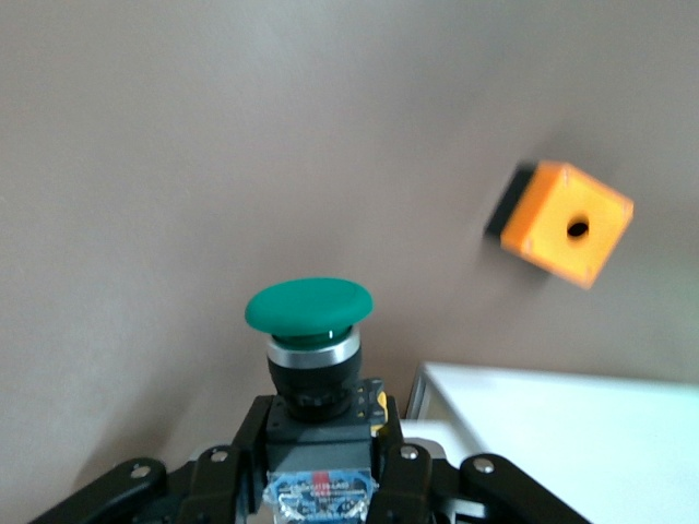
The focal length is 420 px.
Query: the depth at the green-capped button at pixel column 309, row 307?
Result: 129 millimetres, roughly.
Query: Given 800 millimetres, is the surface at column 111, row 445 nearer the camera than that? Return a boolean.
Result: true
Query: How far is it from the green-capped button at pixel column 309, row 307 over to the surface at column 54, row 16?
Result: Around 301 millimetres, point to point.
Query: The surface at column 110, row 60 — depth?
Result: Somewhere near 296 millimetres.
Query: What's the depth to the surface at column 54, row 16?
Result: That's 282 millimetres.
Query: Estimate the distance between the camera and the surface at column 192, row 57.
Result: The surface at column 192, row 57 sits about 305 millimetres away.
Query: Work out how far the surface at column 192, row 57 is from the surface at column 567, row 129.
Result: Roughly 320 millimetres in a straight line.
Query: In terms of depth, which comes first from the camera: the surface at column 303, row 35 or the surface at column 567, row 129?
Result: The surface at column 303, row 35 is closest.
